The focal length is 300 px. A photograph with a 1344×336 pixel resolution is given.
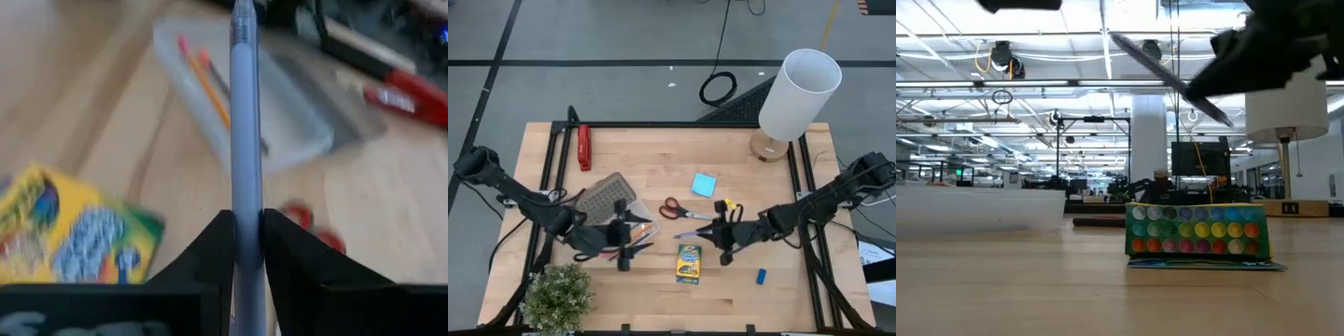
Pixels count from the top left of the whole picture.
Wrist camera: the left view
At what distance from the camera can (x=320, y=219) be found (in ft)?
1.000

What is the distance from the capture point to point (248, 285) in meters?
0.096

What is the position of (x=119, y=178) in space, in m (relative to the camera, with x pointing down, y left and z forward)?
(0.009, 0.084, 0.242)

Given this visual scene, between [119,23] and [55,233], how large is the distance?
296mm

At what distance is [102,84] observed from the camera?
0.297m

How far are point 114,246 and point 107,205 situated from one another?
0.029m

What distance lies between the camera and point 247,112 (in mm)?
103

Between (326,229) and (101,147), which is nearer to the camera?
(101,147)

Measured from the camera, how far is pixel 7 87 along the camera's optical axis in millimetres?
251

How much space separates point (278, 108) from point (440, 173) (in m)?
0.283

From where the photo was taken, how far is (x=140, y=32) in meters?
0.375

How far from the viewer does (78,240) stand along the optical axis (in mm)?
177

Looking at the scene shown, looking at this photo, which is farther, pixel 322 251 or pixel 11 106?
pixel 11 106

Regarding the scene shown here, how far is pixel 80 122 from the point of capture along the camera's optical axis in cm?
25.9

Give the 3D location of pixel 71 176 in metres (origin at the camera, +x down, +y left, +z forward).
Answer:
(0.007, 0.117, 0.227)

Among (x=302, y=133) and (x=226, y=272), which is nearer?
(x=226, y=272)

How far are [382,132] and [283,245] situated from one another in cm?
39.2
